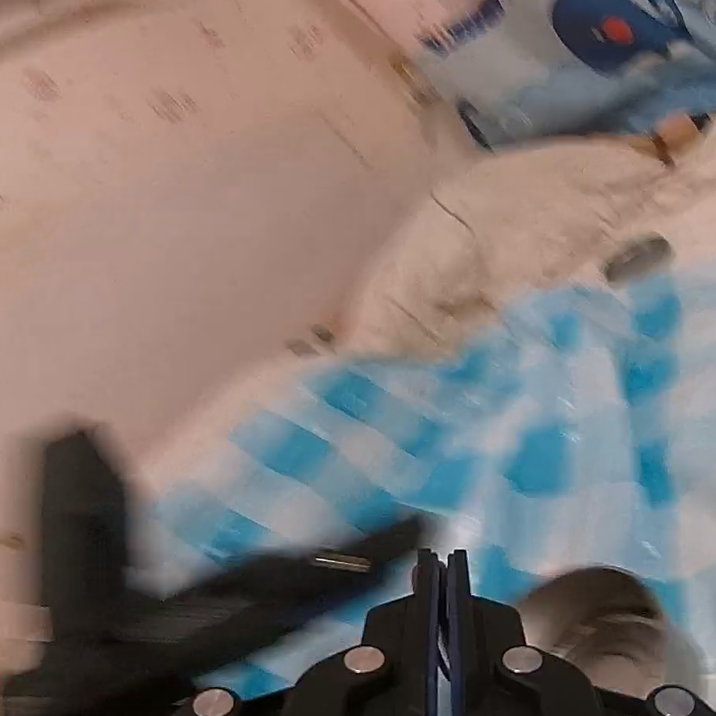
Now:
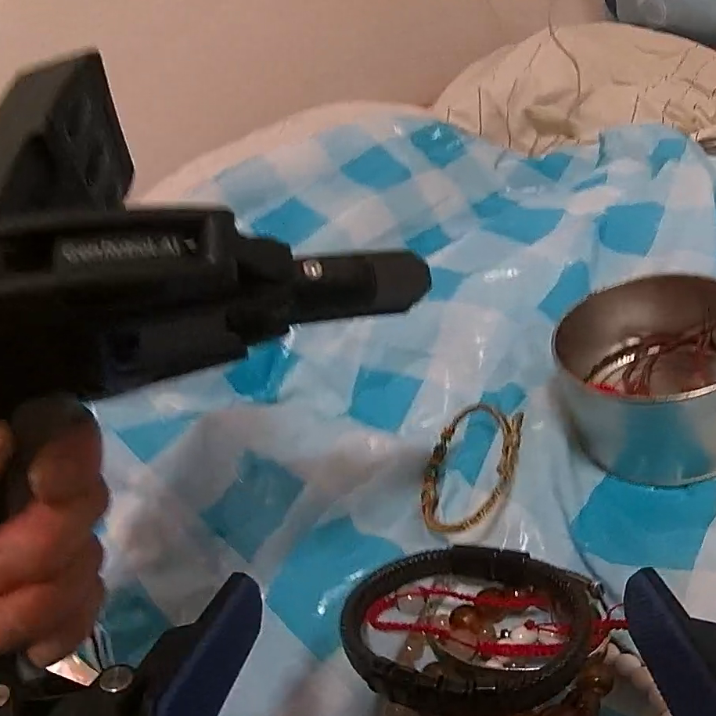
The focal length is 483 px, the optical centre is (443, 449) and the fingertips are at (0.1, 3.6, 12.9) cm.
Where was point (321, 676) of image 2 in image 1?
out of view
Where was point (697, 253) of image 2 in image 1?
[613, 484]
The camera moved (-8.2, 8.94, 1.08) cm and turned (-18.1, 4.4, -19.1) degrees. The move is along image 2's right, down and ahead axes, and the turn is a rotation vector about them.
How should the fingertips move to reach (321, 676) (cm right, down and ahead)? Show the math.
Match in image 1: out of view, so can't triangulate
Depth ≈ 14.6 cm
Right of the camera ≈ -4.1 cm
Down from the camera ≈ 7.6 cm
Offset = (right, down, depth) − fingertips = (-4.1, 7.6, 14.6) − (0.1, 3.6, 12.9) = (-4.2, 4.0, 1.7) cm
Is that point where the fingertips would close? no
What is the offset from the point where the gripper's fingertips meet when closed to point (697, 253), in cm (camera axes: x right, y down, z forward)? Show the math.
Match in image 1: (613, 484)
Lens distortion: too large to triangulate
Depth ≈ 26.2 cm
Right of the camera ≈ 16.4 cm
Down from the camera ≈ -12.6 cm
Offset = (right, down, depth) − fingertips = (16.4, -12.6, 26.2) − (0.1, 3.6, 12.9) = (16.3, -16.2, 13.3) cm
Is that point where the fingertips would close? no
